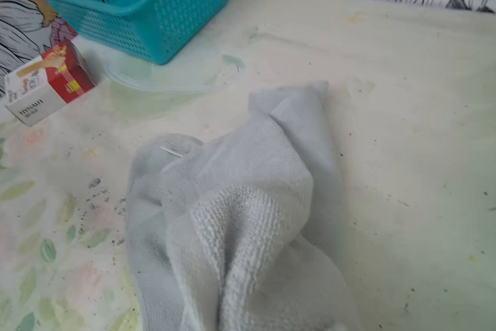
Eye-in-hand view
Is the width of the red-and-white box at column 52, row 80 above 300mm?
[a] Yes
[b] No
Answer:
b
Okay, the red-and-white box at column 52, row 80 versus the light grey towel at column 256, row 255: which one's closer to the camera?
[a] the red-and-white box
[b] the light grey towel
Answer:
b
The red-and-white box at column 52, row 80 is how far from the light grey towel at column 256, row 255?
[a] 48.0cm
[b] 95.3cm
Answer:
a
